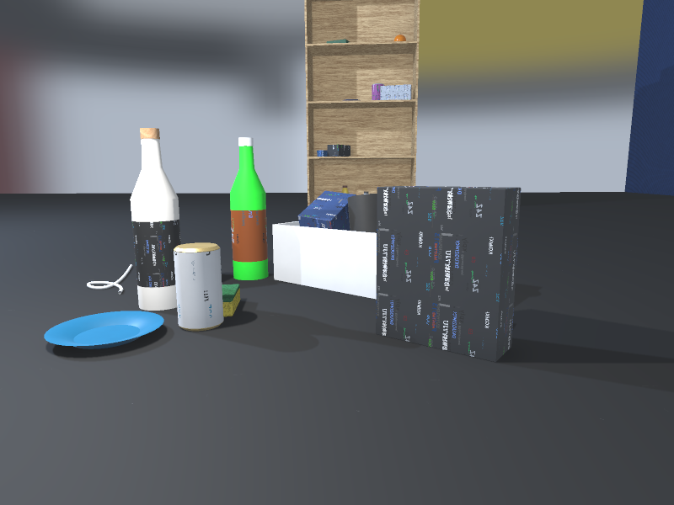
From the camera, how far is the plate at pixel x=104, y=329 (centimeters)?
approximately 67.7 centimetres
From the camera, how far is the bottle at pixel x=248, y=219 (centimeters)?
approximately 97.8 centimetres
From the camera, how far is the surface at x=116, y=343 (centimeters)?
approximately 61.6 centimetres
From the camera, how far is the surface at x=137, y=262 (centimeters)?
approximately 77.7 centimetres
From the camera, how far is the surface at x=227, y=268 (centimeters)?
approximately 112.1 centimetres
